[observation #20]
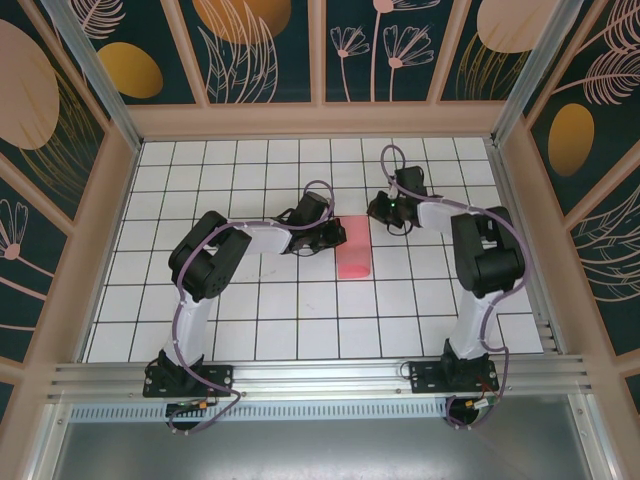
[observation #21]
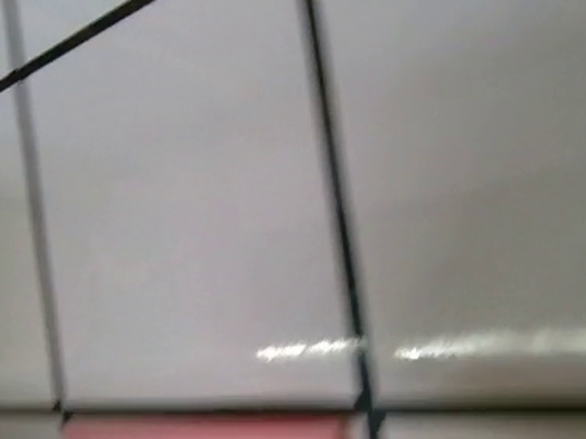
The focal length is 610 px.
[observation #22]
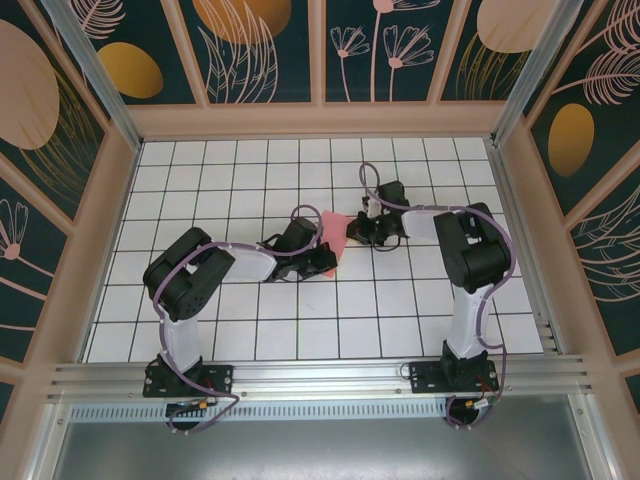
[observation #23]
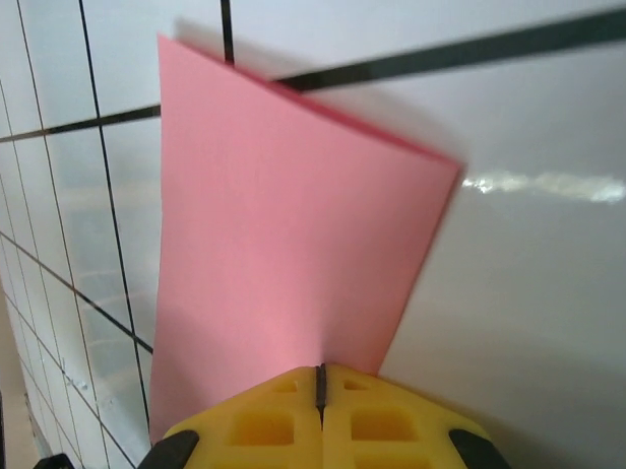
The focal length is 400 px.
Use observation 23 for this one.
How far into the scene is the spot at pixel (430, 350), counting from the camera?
About 7.3 cm.
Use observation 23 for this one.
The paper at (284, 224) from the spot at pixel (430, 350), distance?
I get 4.2 cm.
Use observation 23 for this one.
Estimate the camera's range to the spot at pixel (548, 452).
Around 6.1 cm.
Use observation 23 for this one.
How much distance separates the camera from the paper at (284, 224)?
Estimated at 9.4 cm.
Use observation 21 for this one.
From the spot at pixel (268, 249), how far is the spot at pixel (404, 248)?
approx 3.1 cm
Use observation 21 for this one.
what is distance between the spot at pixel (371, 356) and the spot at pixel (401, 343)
The distance is about 0.7 cm.
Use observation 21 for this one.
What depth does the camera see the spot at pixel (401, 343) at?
Maybe 11.2 cm.
